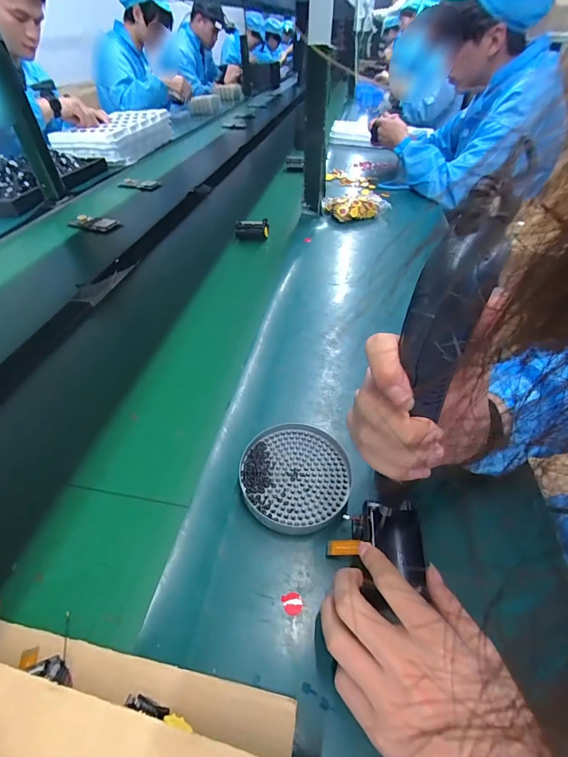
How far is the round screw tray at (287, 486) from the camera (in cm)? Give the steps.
Edge pixels: (238, 479), (351, 479)
Physical size: about 11.9 cm
Size in the image = 351 - 238 = 113 px
Focal length: about 340 px
Distance = focal length * physical size / size in the image = 340 * 11.9 / 113 = 35.8 cm
